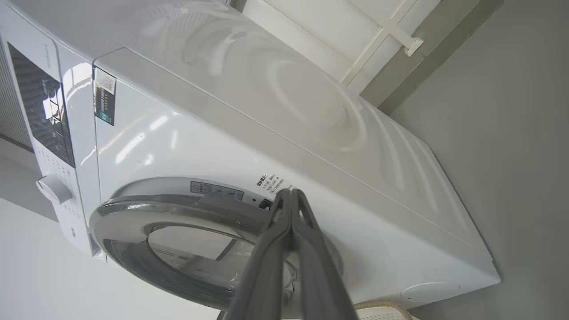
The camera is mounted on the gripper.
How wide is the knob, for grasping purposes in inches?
2.0
